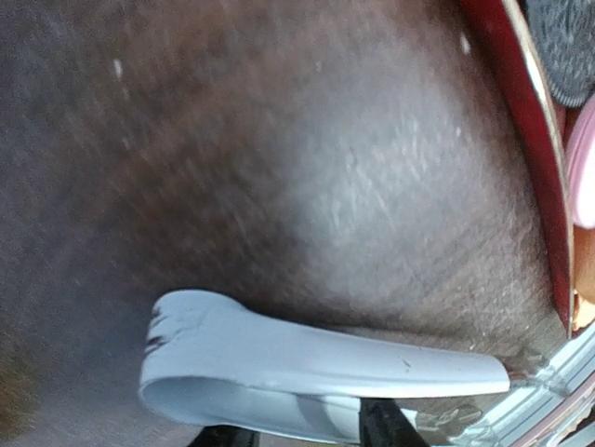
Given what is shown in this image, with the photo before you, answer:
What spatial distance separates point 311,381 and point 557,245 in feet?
0.31

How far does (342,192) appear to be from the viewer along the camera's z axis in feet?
0.22

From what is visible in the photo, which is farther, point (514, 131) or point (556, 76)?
point (514, 131)

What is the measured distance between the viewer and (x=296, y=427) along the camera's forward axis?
0.08 m

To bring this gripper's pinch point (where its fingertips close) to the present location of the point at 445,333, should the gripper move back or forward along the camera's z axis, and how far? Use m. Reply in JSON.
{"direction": "forward", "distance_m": 0.018}

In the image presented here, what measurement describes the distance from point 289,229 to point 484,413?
0.27 meters

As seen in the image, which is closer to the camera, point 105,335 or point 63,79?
point 63,79

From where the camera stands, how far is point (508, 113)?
67 mm

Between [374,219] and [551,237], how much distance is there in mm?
76

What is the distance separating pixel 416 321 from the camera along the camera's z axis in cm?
10.0

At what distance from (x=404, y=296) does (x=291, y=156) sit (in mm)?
57

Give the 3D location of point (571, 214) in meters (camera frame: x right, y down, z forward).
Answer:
(0.072, -0.005, 0.064)

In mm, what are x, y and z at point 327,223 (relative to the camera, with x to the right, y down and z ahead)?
(5, -2, 70)

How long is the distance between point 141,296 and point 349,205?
0.175 feet

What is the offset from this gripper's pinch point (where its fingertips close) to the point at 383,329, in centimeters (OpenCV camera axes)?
(2.4, -2.2, 0.3)

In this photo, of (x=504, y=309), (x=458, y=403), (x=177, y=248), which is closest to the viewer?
(x=177, y=248)

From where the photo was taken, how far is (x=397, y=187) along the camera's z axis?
0.07m

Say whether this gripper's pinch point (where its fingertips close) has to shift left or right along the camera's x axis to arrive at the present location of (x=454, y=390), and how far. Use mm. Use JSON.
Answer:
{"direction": "right", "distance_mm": 46}

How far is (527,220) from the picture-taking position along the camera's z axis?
0.304ft

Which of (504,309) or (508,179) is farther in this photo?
(504,309)

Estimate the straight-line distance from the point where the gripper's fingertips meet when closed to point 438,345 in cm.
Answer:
5.7

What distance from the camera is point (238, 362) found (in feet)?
0.19

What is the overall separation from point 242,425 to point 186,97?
0.249ft

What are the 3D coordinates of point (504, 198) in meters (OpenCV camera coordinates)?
(0.062, -0.011, 0.083)

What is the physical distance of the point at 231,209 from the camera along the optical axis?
0.06m

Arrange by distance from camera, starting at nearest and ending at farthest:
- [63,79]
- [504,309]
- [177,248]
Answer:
[63,79] < [177,248] < [504,309]

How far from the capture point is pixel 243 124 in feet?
0.18
